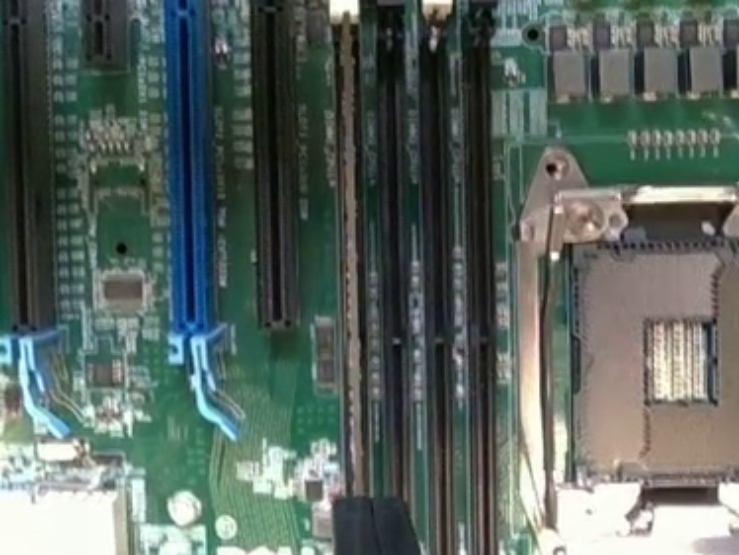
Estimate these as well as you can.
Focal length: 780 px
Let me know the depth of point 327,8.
18.7 cm
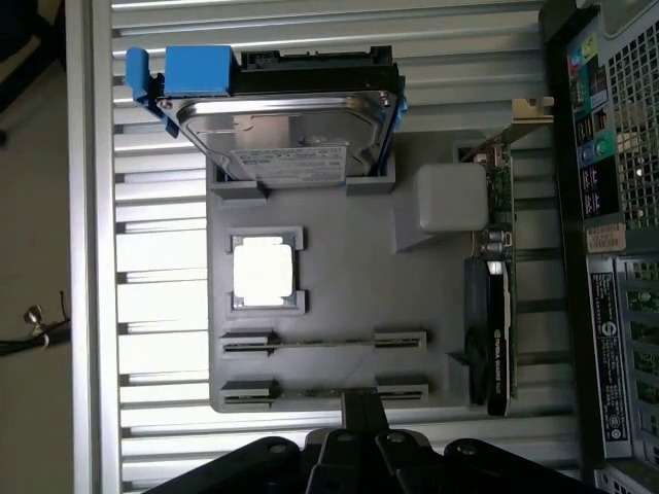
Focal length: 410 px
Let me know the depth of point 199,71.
15.9 cm
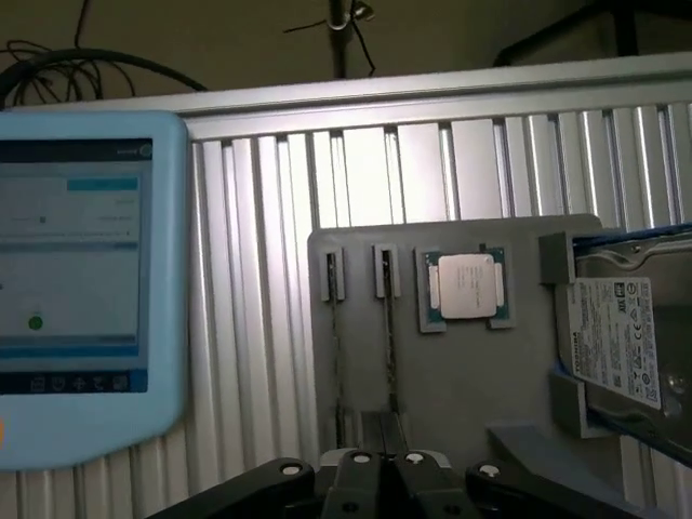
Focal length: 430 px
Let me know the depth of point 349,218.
30.8 cm
